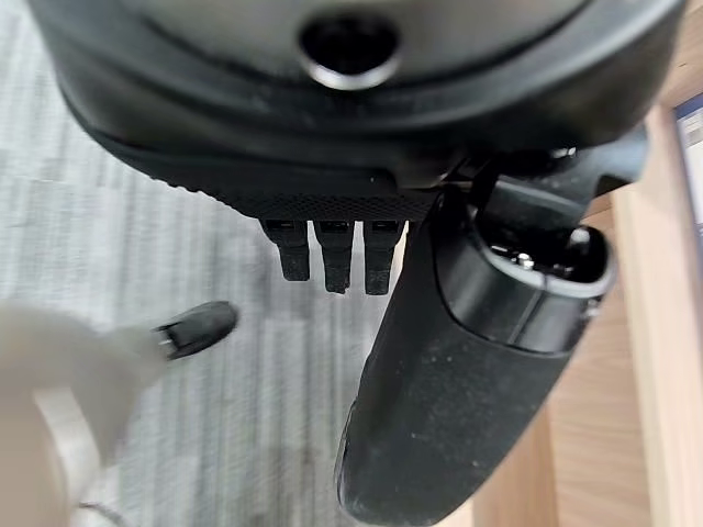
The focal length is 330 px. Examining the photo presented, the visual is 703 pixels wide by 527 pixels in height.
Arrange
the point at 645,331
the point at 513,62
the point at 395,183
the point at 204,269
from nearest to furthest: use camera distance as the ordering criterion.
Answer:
1. the point at 513,62
2. the point at 395,183
3. the point at 645,331
4. the point at 204,269

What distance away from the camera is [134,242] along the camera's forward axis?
53.7 cm

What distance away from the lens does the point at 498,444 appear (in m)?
0.064

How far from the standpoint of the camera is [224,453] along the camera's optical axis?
542 mm

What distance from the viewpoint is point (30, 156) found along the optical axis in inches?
19.92

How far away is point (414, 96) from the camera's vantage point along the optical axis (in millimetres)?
46

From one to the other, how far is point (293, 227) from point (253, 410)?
20.70 inches

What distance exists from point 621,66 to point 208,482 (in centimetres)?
66.5

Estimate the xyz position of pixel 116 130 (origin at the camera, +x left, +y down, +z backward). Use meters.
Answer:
(0.041, -0.024, -0.053)

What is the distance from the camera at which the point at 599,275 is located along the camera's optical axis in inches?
2.10

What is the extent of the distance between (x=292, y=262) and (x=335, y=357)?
19.33 inches

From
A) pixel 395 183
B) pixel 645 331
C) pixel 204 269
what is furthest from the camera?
pixel 204 269

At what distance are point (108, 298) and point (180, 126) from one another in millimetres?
594

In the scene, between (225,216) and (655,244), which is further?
(225,216)

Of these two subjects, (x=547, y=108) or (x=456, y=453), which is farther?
(x=456, y=453)

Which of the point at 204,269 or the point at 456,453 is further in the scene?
the point at 204,269

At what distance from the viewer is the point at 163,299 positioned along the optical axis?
539 mm

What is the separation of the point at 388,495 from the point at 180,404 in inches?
22.18

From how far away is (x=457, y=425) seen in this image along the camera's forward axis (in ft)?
0.207

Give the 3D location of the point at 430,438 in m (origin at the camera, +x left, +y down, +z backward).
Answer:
(-0.012, 0.032, -0.066)

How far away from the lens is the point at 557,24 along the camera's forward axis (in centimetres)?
4.0

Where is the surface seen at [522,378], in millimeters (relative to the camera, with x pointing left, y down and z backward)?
(-26, 17, -56)

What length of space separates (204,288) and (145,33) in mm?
583
